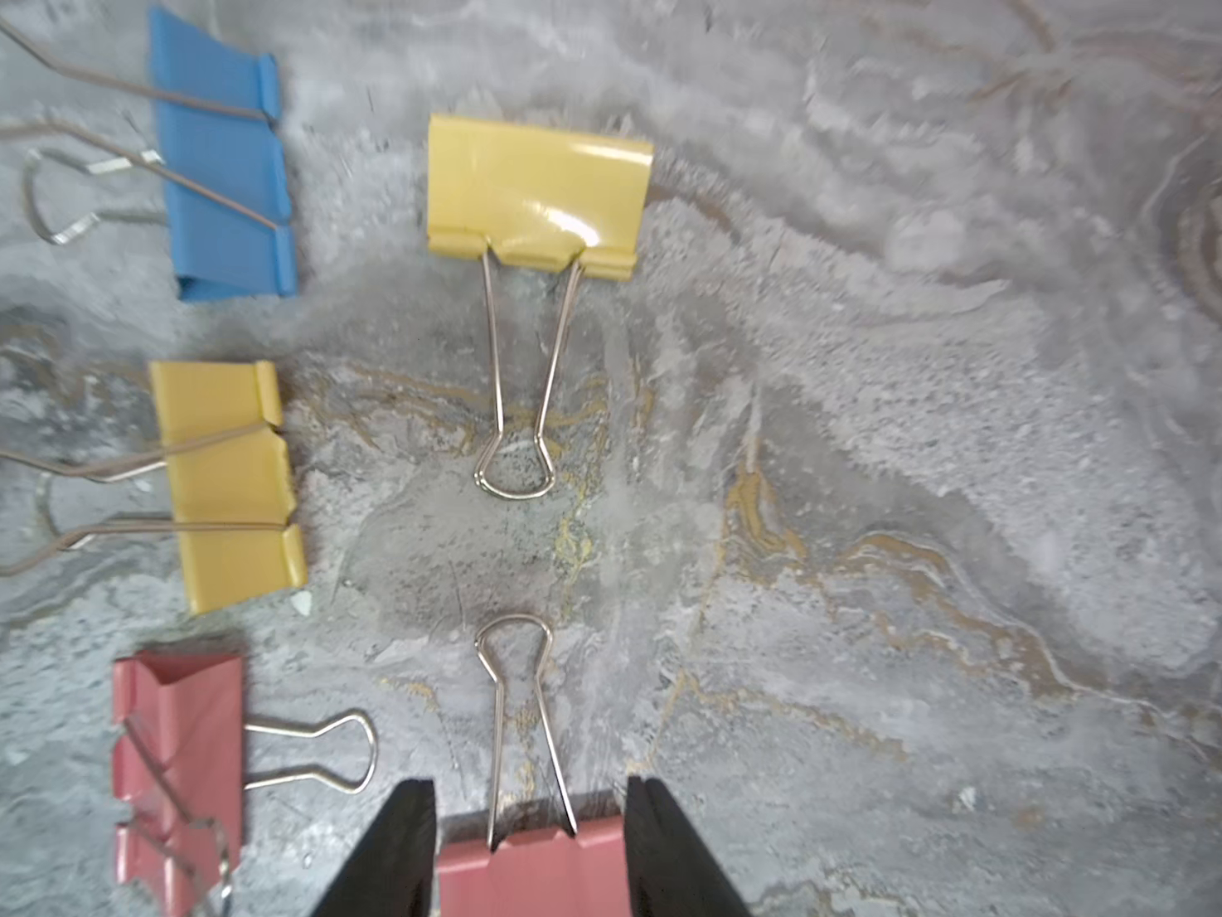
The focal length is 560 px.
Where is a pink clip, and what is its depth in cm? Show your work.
Position in the image: (176, 696)
Edges: (113, 788), (243, 788)
Size in the image = 243 - 113 = 130 px
True size: about 3.1 cm
Distance = focal length * true size / size in the image = 560 * 3.1 / 130 = 13.4 cm
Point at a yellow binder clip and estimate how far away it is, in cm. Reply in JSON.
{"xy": [221, 458], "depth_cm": 12.5}
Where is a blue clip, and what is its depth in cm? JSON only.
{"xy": [232, 257], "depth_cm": 12.5}
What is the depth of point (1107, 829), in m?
0.174
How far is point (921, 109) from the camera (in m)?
0.154
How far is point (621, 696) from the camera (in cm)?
15.4
